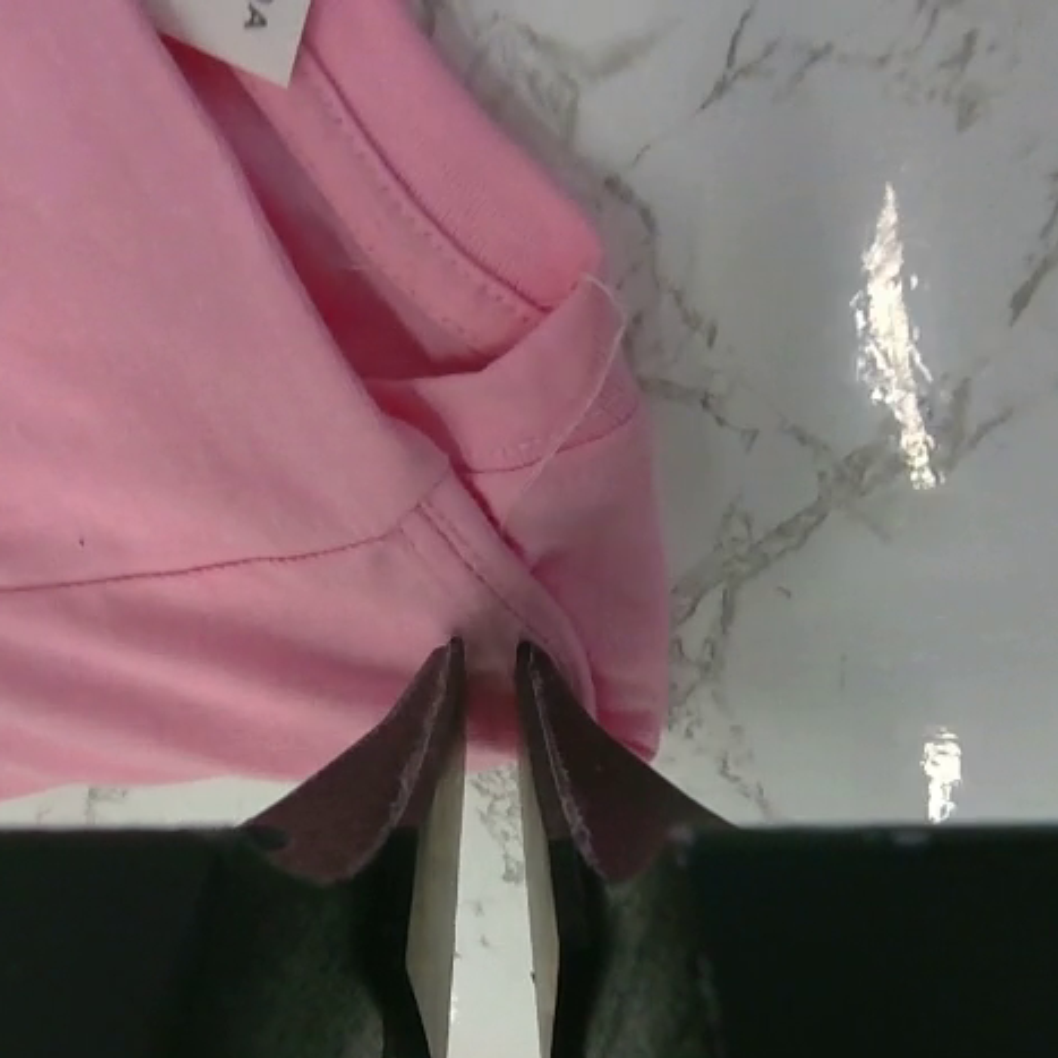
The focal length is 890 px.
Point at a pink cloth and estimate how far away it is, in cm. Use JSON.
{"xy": [184, 363], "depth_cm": 13.5}
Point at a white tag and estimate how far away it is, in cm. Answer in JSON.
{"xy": [257, 35], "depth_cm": 11.1}
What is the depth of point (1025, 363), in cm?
11.3
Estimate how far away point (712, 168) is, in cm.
11.2
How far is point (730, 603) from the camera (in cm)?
13.9
